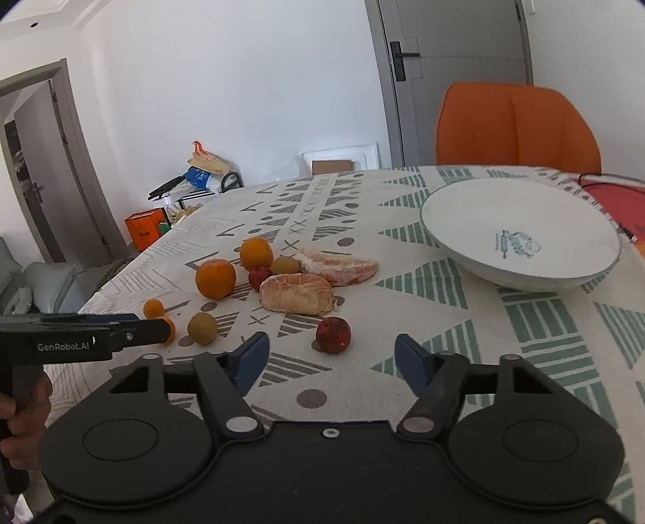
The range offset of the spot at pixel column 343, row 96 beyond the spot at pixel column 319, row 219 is 110.5 cm.
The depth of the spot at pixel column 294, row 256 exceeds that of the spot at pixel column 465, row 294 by 7.5 cm.
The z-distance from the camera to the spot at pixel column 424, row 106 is 140.6 cm.
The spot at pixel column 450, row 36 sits 114.0 cm from the camera.
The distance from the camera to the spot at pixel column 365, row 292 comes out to 25.1 cm.
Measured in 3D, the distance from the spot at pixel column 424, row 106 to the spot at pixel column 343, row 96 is 44.9 cm.
